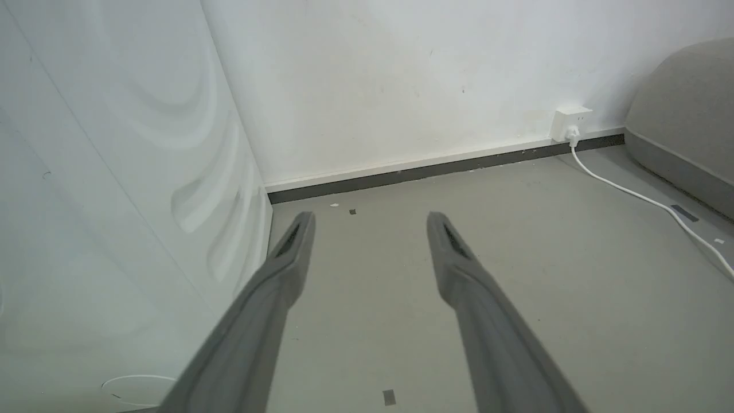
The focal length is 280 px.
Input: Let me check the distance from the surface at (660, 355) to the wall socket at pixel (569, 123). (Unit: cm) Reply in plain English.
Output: Taking depth into account, the surface at (660, 355) and the wall socket at pixel (569, 123) are 62.9 centimetres apart.
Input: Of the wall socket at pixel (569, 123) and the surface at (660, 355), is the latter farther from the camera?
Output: Nope
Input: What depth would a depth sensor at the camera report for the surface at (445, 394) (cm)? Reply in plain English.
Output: The surface at (445, 394) has a depth from the camera of 42.4 centimetres.
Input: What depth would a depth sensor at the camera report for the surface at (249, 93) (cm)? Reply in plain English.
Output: From the look of it, the surface at (249, 93) is 65.3 centimetres from the camera.
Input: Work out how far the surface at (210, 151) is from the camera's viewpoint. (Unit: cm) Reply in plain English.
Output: The scene depth at the surface at (210, 151) is 45.9 centimetres.
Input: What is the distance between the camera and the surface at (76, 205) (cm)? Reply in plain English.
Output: Measured from the camera, the surface at (76, 205) is 19.9 centimetres away.
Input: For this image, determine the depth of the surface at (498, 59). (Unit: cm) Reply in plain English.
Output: The camera sees the surface at (498, 59) at a depth of 70.4 centimetres.
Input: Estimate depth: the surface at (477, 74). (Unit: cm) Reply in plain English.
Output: The camera is separated from the surface at (477, 74) by 71.7 centimetres.
